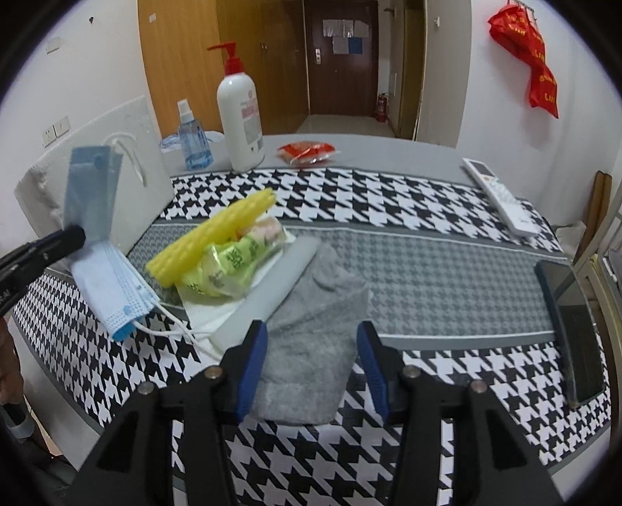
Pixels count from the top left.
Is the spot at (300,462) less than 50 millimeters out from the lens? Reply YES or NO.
NO
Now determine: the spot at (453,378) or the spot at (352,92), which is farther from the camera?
The spot at (352,92)
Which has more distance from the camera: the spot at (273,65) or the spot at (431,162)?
The spot at (273,65)
